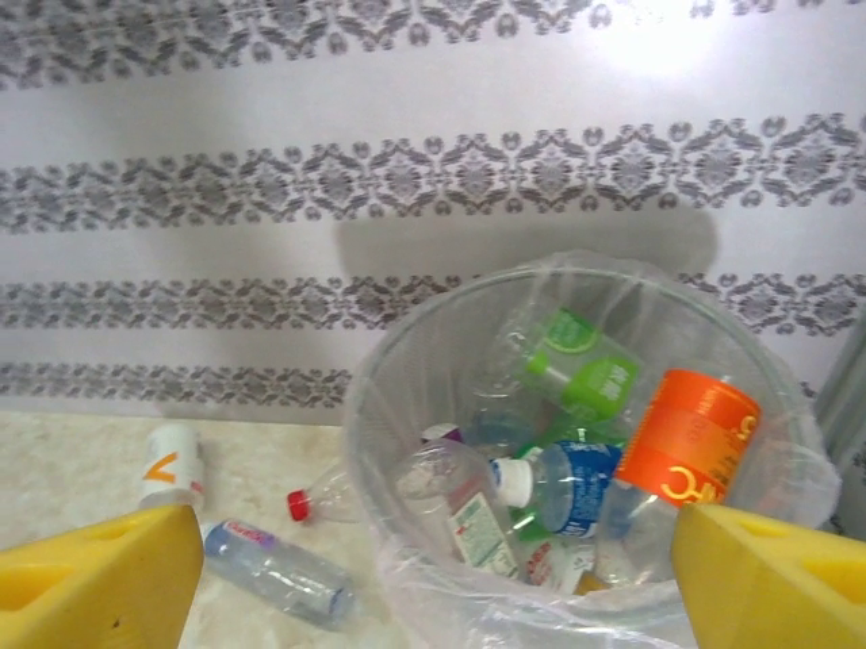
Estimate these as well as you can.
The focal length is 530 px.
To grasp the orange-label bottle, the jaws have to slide right.
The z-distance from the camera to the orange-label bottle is 11.5 in.
